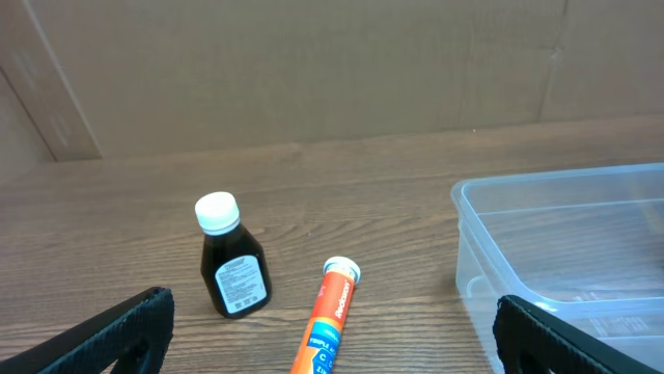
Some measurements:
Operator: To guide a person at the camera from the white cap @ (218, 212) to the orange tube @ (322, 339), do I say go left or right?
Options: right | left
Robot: right
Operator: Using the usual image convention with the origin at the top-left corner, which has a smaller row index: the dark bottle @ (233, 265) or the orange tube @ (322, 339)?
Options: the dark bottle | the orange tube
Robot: the dark bottle
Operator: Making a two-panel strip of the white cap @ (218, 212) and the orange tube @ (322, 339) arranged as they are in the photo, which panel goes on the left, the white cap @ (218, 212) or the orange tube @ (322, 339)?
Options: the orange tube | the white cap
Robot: the white cap
